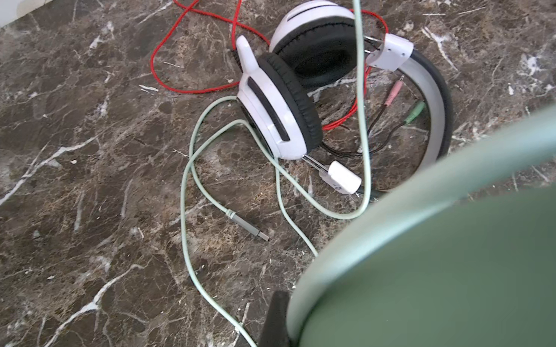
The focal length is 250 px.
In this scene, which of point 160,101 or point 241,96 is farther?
point 160,101

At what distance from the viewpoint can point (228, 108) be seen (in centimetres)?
31.7

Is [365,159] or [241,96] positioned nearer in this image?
[241,96]

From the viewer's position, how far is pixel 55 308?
294 mm

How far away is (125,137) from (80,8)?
194mm

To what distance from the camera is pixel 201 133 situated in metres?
0.315

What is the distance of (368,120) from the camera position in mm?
301

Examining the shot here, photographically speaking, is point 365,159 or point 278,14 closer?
point 365,159

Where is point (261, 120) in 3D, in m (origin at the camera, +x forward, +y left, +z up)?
(0.222, 0.014, 0.044)

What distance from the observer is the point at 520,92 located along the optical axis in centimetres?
29.0

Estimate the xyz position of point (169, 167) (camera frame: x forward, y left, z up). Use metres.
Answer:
(0.310, 0.127, 0.008)

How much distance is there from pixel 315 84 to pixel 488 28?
0.805 ft

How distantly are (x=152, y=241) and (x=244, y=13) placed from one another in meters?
0.292

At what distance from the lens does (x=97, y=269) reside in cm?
29.7

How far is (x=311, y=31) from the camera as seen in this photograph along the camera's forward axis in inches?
8.54

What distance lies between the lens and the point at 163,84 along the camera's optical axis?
320 mm

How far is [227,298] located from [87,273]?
0.157 metres

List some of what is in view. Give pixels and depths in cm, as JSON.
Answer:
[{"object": "white-and-black headset", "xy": [281, 108], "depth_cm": 21.1}, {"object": "green headband", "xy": [485, 178], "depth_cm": 4.3}, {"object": "grey USB plug", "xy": [248, 227], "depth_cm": 28.3}]
